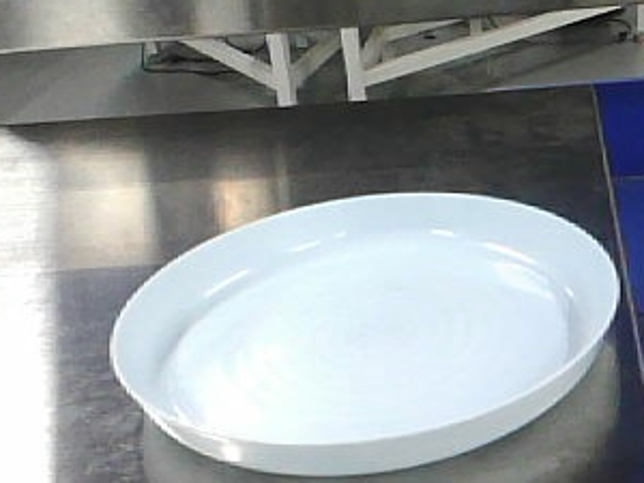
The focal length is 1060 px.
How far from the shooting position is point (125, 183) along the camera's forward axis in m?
0.59

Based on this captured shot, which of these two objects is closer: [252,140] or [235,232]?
[235,232]

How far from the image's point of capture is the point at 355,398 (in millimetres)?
362

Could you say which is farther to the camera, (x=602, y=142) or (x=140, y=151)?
(x=140, y=151)

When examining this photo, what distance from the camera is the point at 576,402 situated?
34.1 cm

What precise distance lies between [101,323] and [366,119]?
0.23 m

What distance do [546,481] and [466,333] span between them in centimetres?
9.0

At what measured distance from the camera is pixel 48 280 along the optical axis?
0.49m

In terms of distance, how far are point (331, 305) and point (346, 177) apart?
139 mm

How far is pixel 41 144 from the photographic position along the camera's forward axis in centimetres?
66.1

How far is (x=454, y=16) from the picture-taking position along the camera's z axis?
2.023 ft

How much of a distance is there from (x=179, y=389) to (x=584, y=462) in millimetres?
148

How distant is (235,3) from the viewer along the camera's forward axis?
2.096 ft

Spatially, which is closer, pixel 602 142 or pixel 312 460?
pixel 312 460

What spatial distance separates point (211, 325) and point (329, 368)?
61mm

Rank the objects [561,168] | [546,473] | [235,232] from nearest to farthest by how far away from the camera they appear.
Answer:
[546,473] → [235,232] → [561,168]

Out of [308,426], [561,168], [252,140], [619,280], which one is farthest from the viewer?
[252,140]

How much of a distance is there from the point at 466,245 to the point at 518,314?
60mm

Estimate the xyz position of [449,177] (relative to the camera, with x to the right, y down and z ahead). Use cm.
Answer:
(6.3, -3.2, 52.8)

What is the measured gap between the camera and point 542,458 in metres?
0.32

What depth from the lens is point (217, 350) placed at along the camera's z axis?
40.6cm

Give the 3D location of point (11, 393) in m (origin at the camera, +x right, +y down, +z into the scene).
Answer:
(-0.112, 0.056, 0.404)

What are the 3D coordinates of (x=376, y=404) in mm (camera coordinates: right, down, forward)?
(18, 55, 358)
